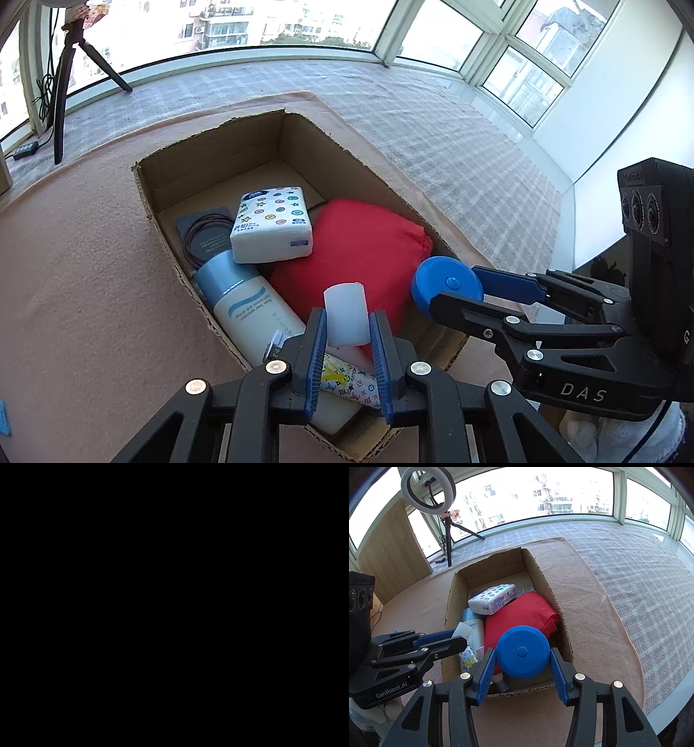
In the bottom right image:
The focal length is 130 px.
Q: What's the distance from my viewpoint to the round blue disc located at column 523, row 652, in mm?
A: 115 millimeters
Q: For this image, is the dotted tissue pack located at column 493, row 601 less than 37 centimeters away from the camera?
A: yes
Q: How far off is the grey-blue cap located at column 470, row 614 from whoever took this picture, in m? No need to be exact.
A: 0.23 meters
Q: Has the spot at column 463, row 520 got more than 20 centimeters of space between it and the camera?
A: yes
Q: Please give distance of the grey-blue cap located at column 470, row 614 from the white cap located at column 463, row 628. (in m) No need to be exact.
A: 0.09 meters
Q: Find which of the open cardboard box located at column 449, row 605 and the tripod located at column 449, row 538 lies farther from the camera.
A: the tripod
